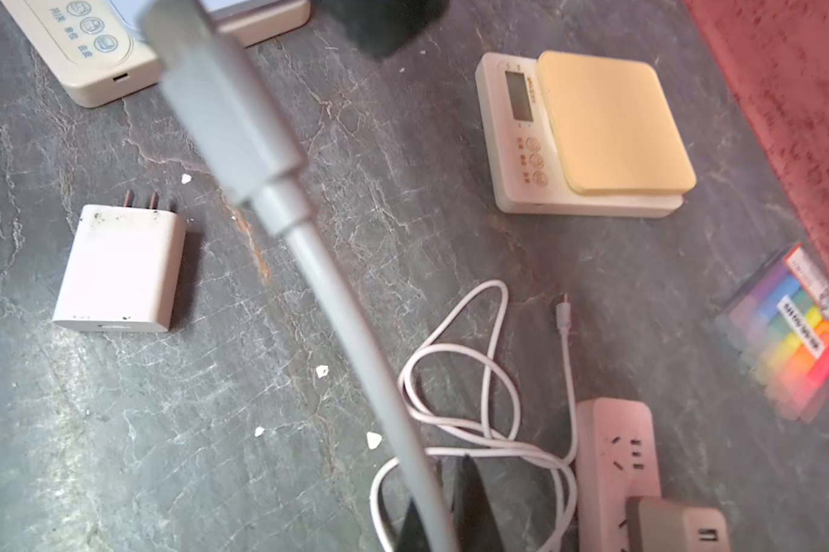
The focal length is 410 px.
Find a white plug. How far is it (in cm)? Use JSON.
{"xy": [116, 293], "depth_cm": 20.4}
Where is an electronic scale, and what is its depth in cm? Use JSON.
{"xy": [583, 140], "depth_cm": 32.3}
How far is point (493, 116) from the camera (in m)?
0.324
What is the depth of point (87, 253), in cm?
20.7
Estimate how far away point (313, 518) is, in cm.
21.7
